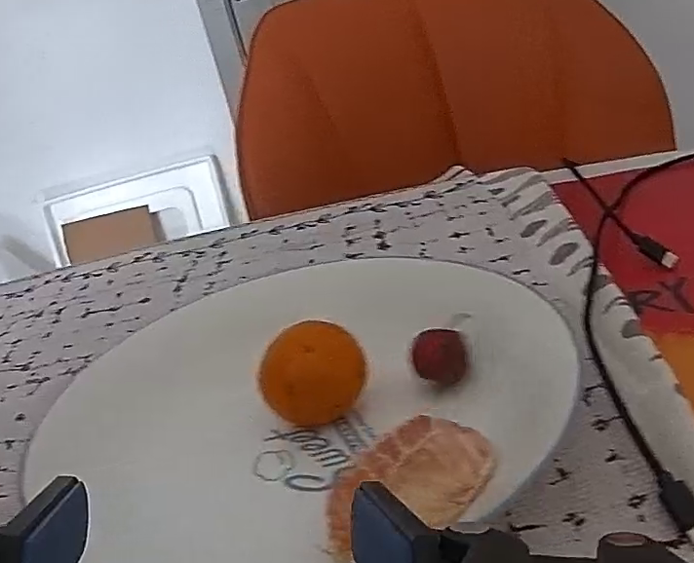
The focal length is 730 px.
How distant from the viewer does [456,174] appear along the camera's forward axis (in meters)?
0.571

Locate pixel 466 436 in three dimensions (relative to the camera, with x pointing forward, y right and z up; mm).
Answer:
(239, 41, -51)

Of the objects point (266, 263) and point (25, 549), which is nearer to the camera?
point (25, 549)

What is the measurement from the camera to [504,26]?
30.48 inches

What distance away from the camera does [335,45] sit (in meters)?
0.759

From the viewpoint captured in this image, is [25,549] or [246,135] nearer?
[25,549]

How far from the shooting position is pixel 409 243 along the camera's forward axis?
0.436 m

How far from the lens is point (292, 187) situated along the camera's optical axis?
0.718 meters

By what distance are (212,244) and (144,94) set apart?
4.220 ft

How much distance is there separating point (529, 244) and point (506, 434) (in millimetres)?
182

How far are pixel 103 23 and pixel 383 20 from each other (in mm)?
1081

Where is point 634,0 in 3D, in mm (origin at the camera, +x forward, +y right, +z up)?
(1311, 596, 560)

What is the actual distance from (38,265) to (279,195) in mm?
1338

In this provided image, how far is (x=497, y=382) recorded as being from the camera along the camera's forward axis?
27.1 centimetres

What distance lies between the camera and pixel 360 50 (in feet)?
2.514

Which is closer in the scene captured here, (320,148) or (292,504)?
(292,504)

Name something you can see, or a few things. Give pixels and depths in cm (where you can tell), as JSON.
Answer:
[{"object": "cable", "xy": [588, 304]}, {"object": "small red fruit", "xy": [439, 356], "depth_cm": 27.9}, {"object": "plate", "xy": [526, 300], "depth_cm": 28.0}]

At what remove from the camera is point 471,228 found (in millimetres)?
440
